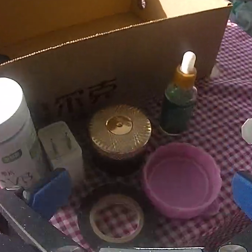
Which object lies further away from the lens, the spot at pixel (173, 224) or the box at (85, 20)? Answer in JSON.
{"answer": "box at (85, 20)"}
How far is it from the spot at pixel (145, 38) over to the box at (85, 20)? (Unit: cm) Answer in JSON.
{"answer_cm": 21.9}
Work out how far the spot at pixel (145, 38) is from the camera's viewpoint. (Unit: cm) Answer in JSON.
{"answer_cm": 24.0}
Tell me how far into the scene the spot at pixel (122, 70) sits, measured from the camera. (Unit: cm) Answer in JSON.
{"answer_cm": 25.7}
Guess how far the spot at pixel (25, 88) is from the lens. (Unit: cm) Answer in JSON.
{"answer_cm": 21.1}
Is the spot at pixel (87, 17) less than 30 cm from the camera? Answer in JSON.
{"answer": false}
